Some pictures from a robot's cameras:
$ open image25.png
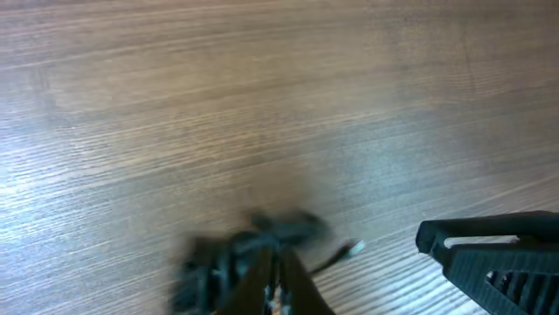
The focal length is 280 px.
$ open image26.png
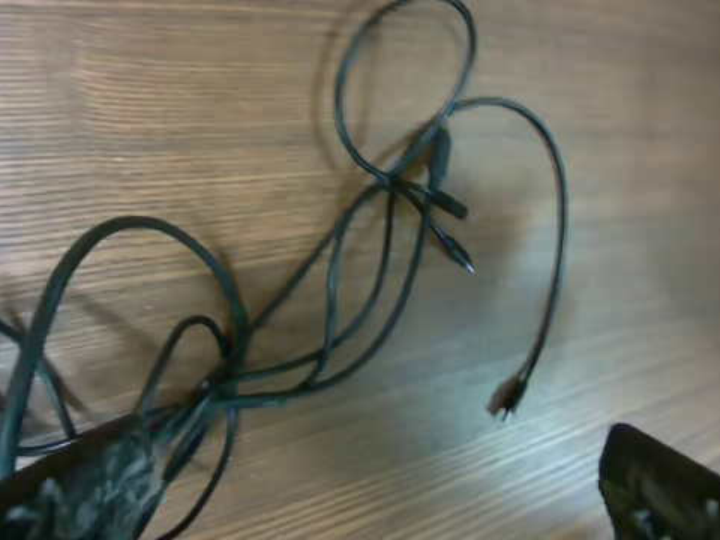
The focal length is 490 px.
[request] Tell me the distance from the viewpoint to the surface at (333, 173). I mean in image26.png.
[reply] 23.5 cm
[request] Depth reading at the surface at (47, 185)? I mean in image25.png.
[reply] 21.7 cm
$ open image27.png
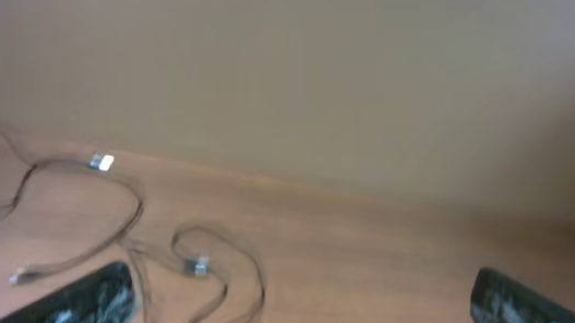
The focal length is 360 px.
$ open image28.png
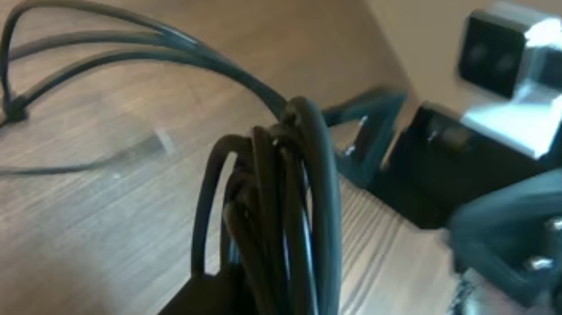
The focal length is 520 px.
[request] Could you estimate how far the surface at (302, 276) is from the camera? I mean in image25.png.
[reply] 6.9 cm
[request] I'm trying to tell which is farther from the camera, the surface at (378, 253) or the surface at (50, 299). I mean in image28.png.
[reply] The surface at (378, 253)
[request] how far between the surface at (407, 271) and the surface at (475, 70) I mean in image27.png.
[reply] 42.0 cm
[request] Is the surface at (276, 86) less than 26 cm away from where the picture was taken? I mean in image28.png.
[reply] No
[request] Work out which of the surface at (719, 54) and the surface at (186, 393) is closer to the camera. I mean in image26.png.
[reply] The surface at (186, 393)
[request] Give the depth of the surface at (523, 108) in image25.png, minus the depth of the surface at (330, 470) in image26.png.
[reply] 11.0 cm
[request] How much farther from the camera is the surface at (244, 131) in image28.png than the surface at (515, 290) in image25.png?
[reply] 34.9 cm
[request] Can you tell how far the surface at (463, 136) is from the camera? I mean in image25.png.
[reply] 33.4 cm
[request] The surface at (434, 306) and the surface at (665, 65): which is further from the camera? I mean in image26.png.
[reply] The surface at (665, 65)
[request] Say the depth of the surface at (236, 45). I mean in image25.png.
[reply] 26.9 cm
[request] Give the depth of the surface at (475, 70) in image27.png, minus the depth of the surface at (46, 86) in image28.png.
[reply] 32.4 cm
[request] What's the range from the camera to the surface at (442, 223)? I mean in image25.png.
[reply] 16.3 cm
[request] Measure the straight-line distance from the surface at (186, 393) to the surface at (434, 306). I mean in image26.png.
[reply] 13.4 cm
